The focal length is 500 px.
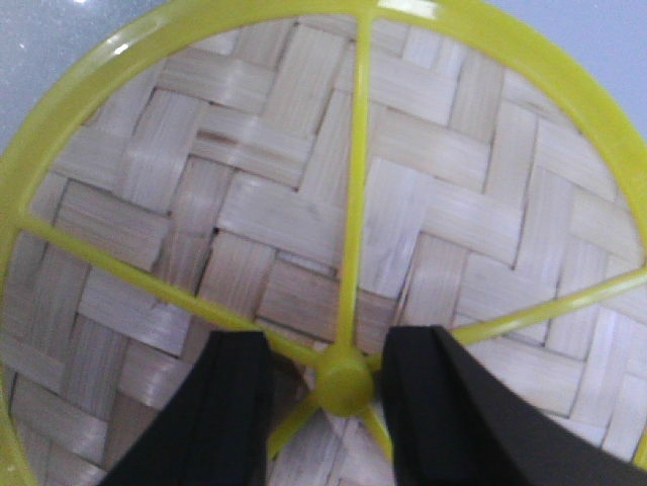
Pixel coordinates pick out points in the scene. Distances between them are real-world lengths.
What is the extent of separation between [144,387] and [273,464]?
1.56 inches

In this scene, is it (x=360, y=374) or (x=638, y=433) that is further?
(x=638, y=433)

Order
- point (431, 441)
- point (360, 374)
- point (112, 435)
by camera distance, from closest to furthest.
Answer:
point (431, 441), point (360, 374), point (112, 435)

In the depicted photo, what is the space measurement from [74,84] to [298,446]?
0.382ft

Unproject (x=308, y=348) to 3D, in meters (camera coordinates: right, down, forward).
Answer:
(-0.003, 0.030, 0.126)

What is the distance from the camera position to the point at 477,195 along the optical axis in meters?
0.136

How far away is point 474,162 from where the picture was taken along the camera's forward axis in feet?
0.451

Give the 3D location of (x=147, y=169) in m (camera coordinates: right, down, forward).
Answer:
(-0.047, -0.017, 0.135)

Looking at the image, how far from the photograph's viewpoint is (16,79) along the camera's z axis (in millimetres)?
162

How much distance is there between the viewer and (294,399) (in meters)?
0.129

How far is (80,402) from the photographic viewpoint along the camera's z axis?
0.138 m

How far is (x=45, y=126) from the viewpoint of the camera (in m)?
0.141

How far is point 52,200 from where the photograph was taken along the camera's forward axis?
139mm

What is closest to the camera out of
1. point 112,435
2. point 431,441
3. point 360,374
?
point 431,441

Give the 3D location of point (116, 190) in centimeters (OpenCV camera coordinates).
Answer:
(-5.5, -1.1, 13.6)

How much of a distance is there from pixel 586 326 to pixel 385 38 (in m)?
0.099

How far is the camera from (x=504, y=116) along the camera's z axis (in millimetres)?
142

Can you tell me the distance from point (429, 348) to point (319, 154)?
2.28 inches

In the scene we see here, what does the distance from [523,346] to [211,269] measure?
8.6 centimetres

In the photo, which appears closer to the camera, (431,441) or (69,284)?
(431,441)

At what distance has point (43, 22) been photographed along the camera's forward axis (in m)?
0.161

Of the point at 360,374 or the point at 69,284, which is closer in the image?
the point at 360,374
